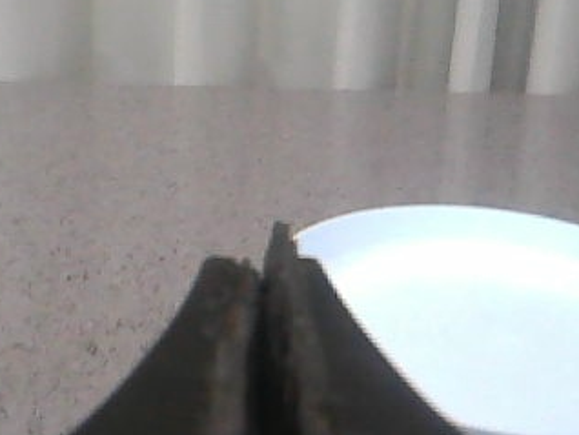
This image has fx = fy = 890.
- point x=357, y=64 z-depth (centimetres): 76
- point x=121, y=323 z-depth (centimetres): 36
- point x=488, y=421 z-depth (centimetres): 31
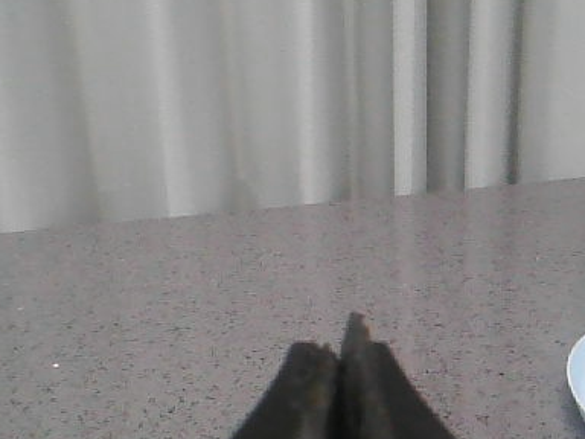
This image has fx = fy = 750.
- point x=98, y=102 z-depth (centimetres): 76
- point x=154, y=372 z-depth (centimetres): 49
- point x=209, y=189 z-depth (centimetres): 79
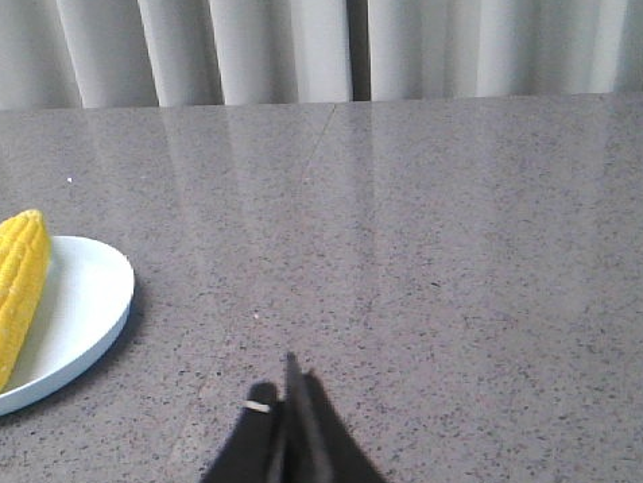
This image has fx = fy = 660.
- point x=155, y=104 z-depth (centimetres): 85
- point x=574, y=232 z-depth (centimetres): 48
- point x=154, y=389 z-depth (centimetres): 37
